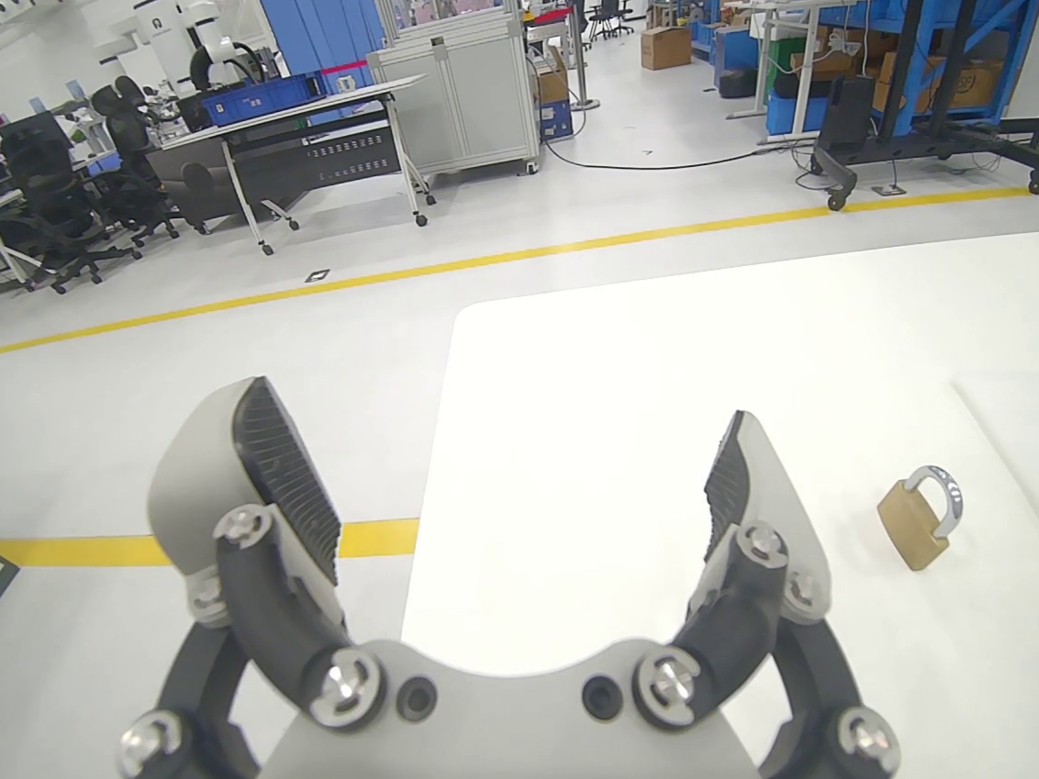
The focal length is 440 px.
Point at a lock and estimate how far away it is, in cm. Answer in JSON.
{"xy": [915, 523], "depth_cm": 24.3}
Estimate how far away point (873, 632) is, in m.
0.232
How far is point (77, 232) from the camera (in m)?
3.089
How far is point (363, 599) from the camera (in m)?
1.004
